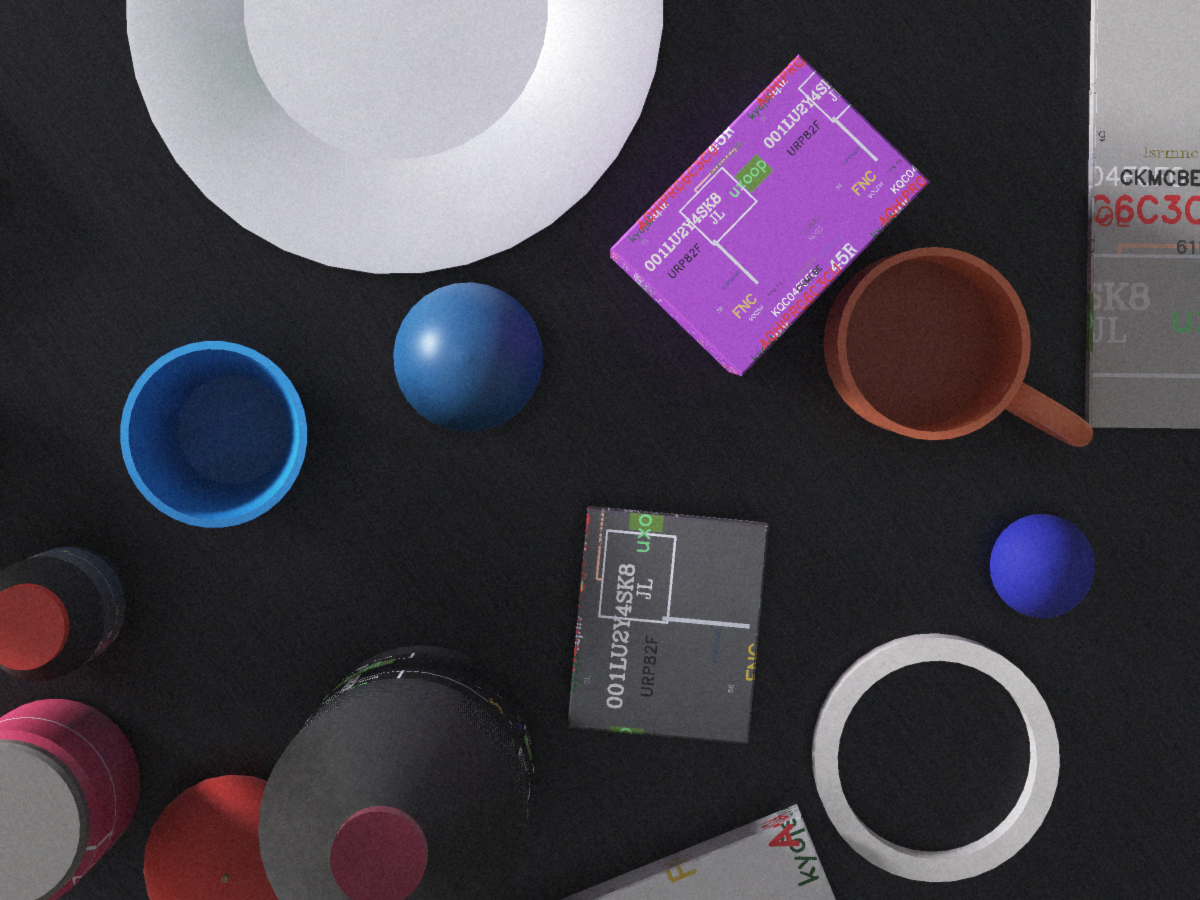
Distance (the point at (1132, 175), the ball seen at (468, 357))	0.27 meters
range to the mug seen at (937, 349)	1.61 meters
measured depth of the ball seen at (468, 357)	1.55 meters
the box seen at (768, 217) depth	1.45 meters
